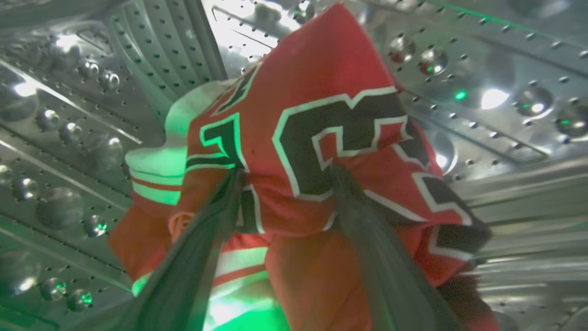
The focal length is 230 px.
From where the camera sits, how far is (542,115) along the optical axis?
189 millimetres

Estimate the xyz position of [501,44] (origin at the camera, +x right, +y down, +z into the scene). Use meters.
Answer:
(0.184, -0.101, 0.188)

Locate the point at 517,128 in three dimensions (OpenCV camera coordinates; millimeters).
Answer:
(208, -29, 201)

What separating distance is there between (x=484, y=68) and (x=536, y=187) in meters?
0.122

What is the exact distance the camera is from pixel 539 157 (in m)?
0.198

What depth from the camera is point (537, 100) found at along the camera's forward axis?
188 millimetres

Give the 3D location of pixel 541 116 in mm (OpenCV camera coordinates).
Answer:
(223, -38, 190)

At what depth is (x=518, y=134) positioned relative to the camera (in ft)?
0.660

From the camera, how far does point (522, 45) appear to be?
18.3cm

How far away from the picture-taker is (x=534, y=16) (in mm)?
172

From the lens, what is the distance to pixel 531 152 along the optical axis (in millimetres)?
200

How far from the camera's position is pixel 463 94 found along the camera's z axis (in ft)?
0.681

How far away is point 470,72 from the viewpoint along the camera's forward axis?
202mm
